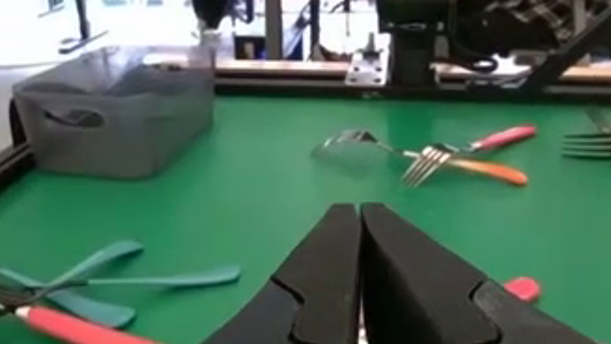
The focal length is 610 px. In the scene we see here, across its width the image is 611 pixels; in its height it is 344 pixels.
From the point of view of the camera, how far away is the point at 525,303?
0.229 ft

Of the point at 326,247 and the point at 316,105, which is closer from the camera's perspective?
the point at 326,247

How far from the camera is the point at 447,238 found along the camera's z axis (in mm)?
452

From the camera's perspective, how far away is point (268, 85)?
2.543 ft

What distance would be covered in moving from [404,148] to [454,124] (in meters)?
0.09

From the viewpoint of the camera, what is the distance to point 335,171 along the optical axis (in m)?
0.56

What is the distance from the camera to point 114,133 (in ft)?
1.74

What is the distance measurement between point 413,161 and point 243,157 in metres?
0.16

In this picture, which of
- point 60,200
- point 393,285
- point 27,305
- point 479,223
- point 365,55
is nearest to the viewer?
point 393,285

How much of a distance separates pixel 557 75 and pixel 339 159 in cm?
31.3

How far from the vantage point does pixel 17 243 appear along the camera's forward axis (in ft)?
1.49

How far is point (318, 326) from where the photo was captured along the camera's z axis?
64 mm

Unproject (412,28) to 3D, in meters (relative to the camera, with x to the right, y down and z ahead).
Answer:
(0.128, -0.173, 0.719)

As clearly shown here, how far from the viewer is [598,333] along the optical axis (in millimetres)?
353

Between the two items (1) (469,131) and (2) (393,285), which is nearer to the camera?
(2) (393,285)

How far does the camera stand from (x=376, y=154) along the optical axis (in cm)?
59.8

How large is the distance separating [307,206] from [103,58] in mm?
356

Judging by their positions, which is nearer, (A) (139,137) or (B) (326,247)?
(B) (326,247)

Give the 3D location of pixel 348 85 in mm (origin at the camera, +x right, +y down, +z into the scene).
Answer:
(54, -110, 753)

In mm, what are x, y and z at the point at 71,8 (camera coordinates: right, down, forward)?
(-1727, -1210, 4371)

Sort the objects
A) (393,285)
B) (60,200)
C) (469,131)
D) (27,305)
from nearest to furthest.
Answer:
(393,285)
(27,305)
(60,200)
(469,131)

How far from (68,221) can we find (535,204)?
0.38m

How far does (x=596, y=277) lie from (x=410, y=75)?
0.39m
